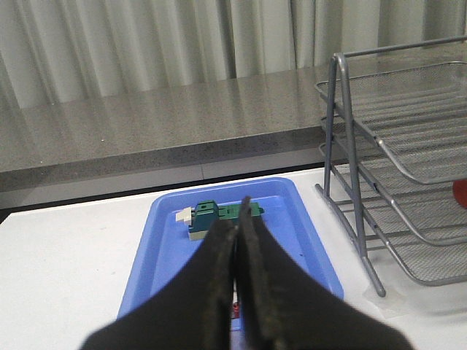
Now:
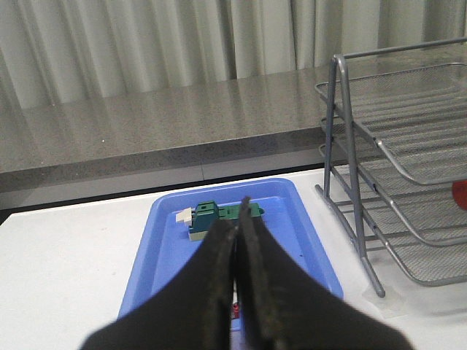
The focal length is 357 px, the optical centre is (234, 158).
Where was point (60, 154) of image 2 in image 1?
[59, 153]
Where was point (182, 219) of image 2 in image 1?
[181, 218]
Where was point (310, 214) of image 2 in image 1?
[310, 213]
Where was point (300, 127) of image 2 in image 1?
[300, 126]
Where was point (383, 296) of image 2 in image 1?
[384, 295]
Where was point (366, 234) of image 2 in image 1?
[367, 233]
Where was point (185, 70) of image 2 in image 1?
[185, 69]
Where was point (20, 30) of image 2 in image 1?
[19, 30]
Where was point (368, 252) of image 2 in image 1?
[369, 252]
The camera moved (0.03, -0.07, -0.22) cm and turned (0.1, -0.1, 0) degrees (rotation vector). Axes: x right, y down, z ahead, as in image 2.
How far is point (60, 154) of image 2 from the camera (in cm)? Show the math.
Match in image 1: (59, 153)
Lens distortion: small
Without the rotation = (59, 153) rotated by (-0.1, 0.1, 0) degrees = (60, 154)
Shift in x = 60 − 60 = 0 px, too small to triangulate
Depth ≈ 77.4 cm
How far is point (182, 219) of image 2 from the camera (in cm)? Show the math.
Match in image 1: (181, 218)
Lens distortion: small
Without the rotation = (181, 218) rotated by (-0.1, 0.1, 0) degrees = (182, 219)
Shift in x = 182 − 182 = 0 px, too small to triangulate
Depth ≈ 57.6 cm
